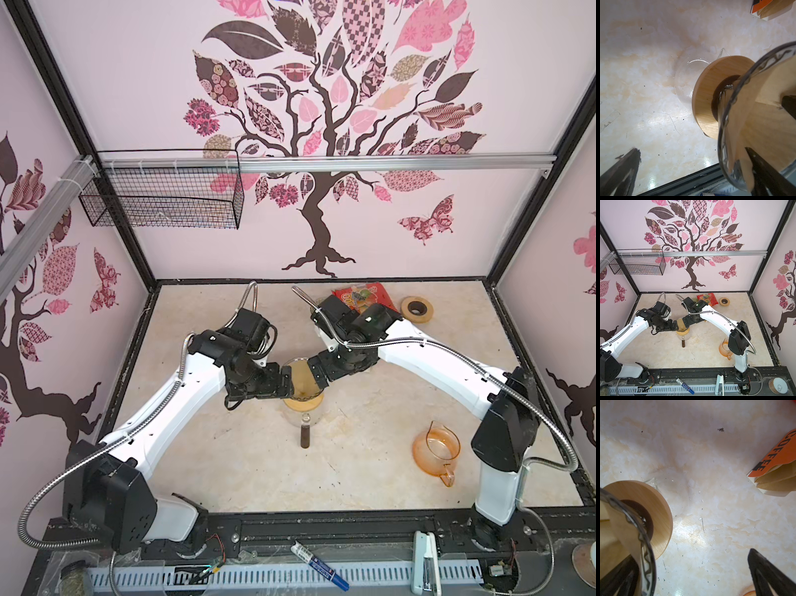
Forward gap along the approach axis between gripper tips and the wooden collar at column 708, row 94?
Around 0.046 m

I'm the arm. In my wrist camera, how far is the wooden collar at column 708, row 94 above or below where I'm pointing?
Up 0.032 m

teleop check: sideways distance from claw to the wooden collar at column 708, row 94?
Right 0.021 m

